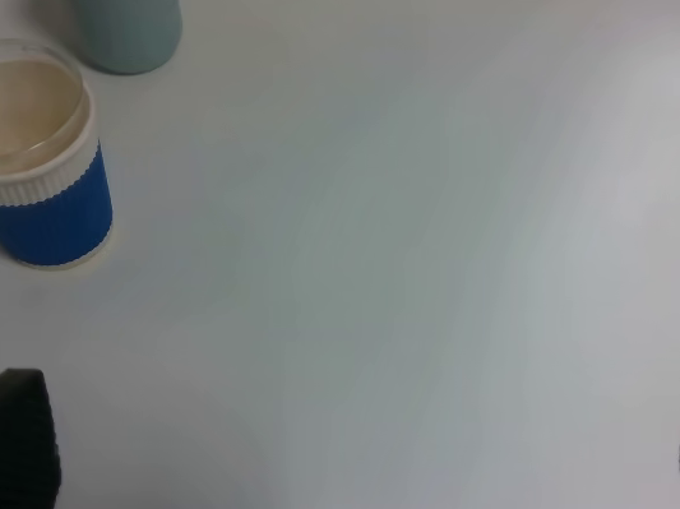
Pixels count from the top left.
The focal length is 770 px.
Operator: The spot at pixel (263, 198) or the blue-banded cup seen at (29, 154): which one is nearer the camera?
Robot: the blue-banded cup seen at (29, 154)
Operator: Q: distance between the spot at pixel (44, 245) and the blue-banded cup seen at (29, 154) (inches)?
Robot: 2.6 in
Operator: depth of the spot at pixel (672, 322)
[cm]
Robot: 38.3 cm
